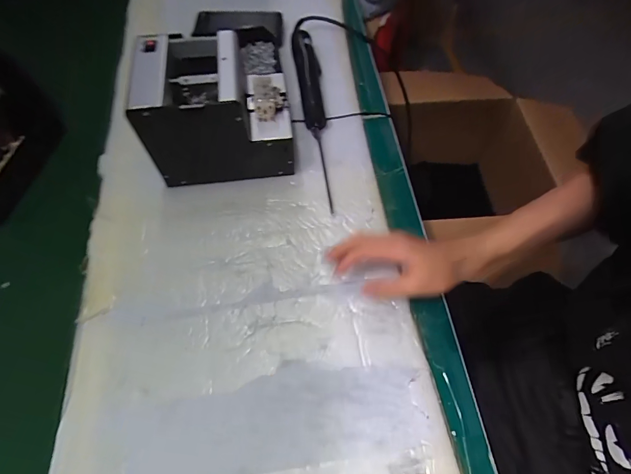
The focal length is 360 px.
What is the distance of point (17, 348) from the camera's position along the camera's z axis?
1.954 feet

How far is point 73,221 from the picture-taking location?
23.37 inches

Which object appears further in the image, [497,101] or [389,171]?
[497,101]

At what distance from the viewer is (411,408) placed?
37.2 centimetres

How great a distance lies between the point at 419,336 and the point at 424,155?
2.922ft

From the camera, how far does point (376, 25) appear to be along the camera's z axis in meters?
1.14

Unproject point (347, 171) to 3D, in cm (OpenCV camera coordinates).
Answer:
(4.6, -9.3, 51.0)

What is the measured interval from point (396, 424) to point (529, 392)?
14.9 cm

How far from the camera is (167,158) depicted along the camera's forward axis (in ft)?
1.47

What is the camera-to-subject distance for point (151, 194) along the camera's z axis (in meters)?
0.49

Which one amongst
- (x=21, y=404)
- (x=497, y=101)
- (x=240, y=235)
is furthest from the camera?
(x=497, y=101)

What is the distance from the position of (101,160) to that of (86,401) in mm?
334

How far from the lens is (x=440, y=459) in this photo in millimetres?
352

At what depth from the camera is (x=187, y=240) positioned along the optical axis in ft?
1.51

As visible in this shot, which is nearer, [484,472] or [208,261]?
[484,472]

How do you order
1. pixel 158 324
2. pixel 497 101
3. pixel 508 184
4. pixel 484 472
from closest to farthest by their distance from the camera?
pixel 484 472, pixel 158 324, pixel 497 101, pixel 508 184

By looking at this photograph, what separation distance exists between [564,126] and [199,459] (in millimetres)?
1566

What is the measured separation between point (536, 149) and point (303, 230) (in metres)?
1.16

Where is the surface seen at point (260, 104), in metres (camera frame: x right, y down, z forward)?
(-0.070, -0.168, 0.453)

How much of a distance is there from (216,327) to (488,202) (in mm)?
1225

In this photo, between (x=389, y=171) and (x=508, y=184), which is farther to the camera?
(x=508, y=184)

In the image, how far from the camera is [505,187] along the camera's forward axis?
1.31 meters

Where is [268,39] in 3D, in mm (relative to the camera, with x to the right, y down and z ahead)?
(-78, -323, 582)
